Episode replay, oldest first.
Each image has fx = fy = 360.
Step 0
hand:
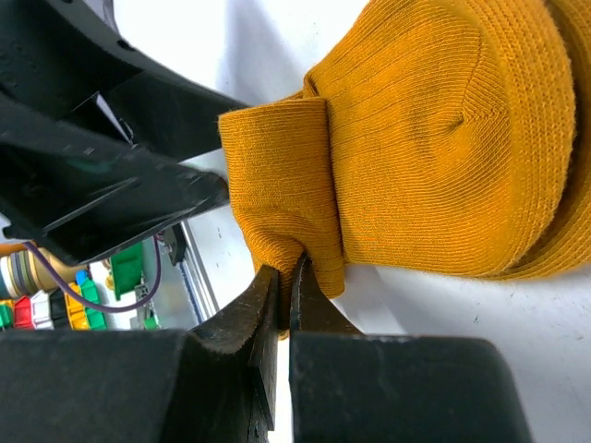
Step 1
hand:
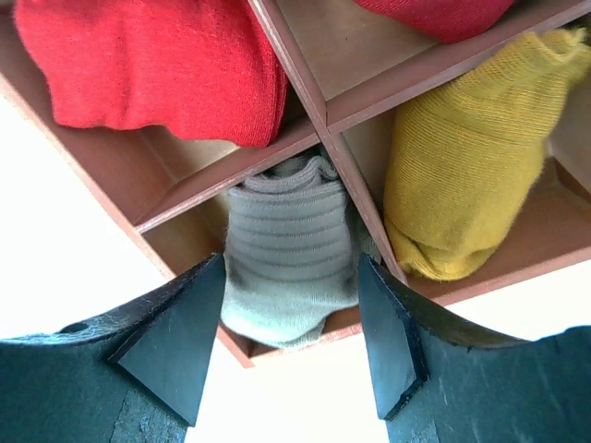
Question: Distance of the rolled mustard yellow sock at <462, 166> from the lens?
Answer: 12.4 centimeters.

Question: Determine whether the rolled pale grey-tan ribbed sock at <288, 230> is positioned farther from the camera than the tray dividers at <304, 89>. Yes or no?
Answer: Yes.

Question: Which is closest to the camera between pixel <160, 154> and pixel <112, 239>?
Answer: Pixel <160, 154>.

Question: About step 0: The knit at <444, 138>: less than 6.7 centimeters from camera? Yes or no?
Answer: No.

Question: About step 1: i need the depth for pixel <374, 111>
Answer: 11.6 centimeters.

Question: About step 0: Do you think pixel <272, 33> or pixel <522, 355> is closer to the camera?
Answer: Pixel <522, 355>.

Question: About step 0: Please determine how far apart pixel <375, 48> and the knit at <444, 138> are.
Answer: 3.6 centimeters.

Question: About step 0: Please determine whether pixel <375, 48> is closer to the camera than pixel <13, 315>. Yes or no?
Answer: Yes.

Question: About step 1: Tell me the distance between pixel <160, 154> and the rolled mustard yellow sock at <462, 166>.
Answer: 13.1 centimeters.

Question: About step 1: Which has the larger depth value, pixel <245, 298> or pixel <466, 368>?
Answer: Pixel <245, 298>.

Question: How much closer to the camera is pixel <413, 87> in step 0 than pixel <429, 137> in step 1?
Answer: 2.6 centimeters.

